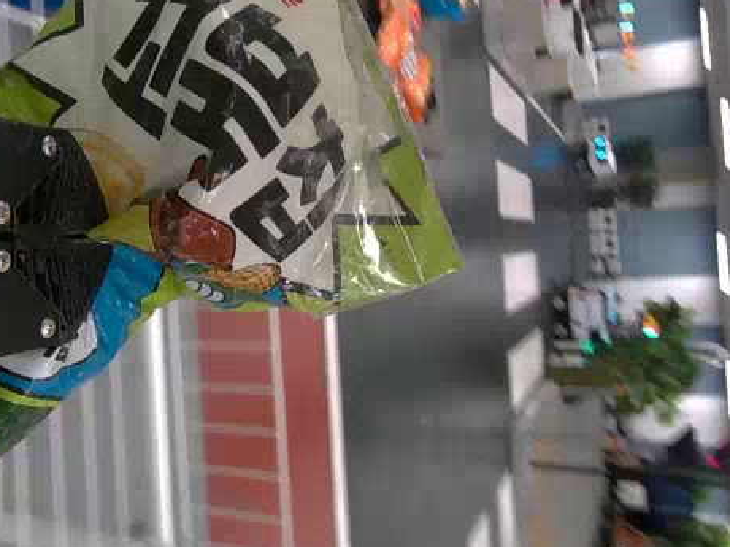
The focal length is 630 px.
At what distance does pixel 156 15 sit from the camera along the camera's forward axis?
6.12 inches

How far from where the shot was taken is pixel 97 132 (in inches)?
6.48

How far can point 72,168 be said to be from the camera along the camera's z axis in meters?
0.145

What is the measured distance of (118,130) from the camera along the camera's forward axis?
163 mm

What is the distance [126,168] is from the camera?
164 millimetres

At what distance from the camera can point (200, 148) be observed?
0.155 metres
